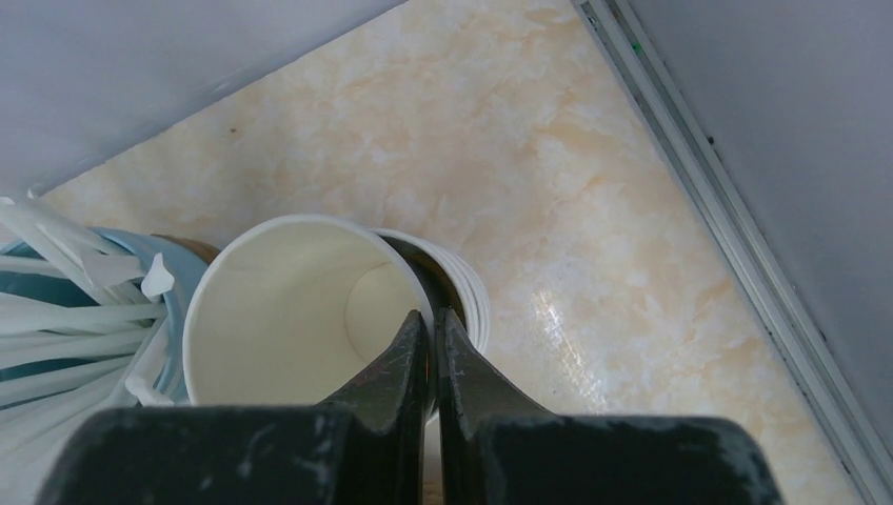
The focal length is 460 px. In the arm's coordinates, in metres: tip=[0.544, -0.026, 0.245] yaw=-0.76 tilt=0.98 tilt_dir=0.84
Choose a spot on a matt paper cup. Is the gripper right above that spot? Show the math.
Matt paper cup: pixel (284, 316)
Going straight down, the gripper lands at: (448, 311)
Gap right in the picture ≈ -0.062 m
Gap up in the picture ≈ -0.001 m
Picture right, in the arm's axes = (cos(yaw), sin(yaw)) = (cos(-0.76), sin(-0.76)) = (0.725, -0.689)
Picture up, in the arm's axes = (-sin(yaw), cos(yaw)) = (0.689, 0.725)
Move = gap right * picture right + gap up * picture up = -0.062 * (0.725, -0.689) + (-0.001) * (0.689, 0.725) = (-0.046, 0.042) m
Target = tip + move = (0.544, -0.026) + (-0.046, 0.042) = (0.498, 0.016) m
Length of the move = sqrt((-0.046)^2 + 0.042^2) = 0.062 m
Lined up (within 0.02 m)? 0.062 >= 0.02, so no
